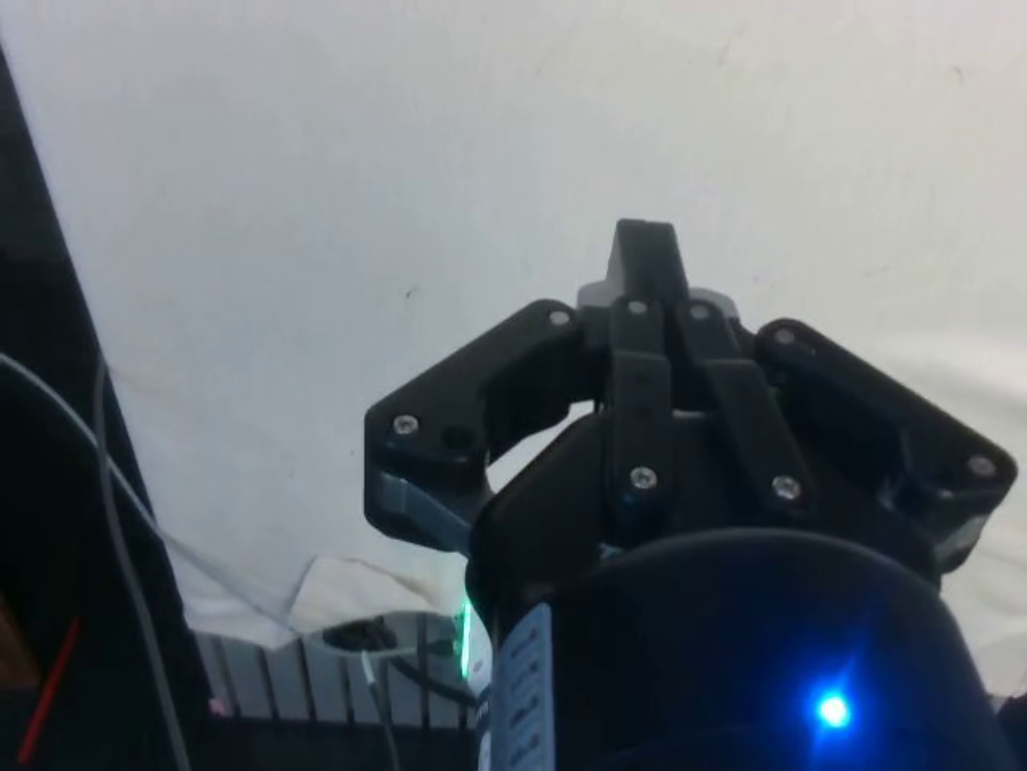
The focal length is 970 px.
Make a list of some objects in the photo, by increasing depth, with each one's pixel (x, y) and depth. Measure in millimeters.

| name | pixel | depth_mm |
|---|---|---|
| grey slatted panel | [243, 660] | 975 |
| grey slatted panel | [288, 678] | 993 |
| grey slatted panel | [217, 680] | 1000 |
| grey slatted panel | [405, 694] | 1002 |
| grey slatted panel | [328, 689] | 1003 |
| grey slatted panel | [443, 713] | 1024 |
| brown wooden board | [18, 667] | 1093 |

